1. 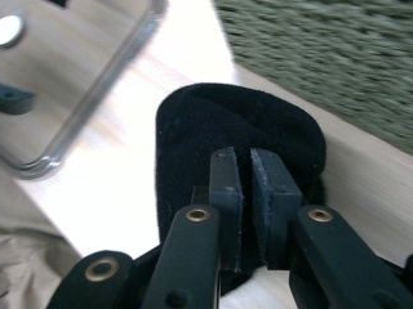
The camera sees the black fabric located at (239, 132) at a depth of 122 millimetres.
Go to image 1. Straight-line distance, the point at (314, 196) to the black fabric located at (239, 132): 78 millimetres.
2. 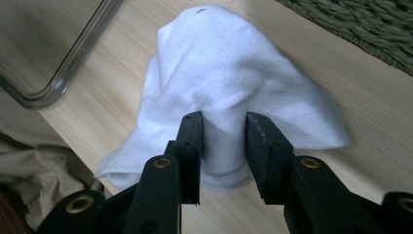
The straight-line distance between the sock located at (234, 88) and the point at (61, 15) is 180 millimetres.
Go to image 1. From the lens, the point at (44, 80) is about 259 millimetres away.
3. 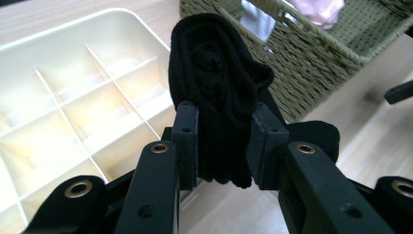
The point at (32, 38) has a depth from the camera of 207 millimetres.
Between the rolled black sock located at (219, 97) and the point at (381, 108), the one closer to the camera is the rolled black sock located at (219, 97).
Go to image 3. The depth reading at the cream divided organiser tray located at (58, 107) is 202 millimetres.
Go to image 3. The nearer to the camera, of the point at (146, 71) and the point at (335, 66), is the point at (335, 66).
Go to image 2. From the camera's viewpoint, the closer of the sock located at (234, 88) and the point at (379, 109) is the sock located at (234, 88).
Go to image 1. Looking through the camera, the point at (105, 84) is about 239 millimetres away.
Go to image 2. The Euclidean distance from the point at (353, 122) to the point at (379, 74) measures 31 millimetres.
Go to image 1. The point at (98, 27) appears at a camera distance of 261 millimetres.
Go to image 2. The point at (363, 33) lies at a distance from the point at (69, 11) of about 216 millimetres.
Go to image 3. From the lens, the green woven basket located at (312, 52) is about 202 millimetres away.
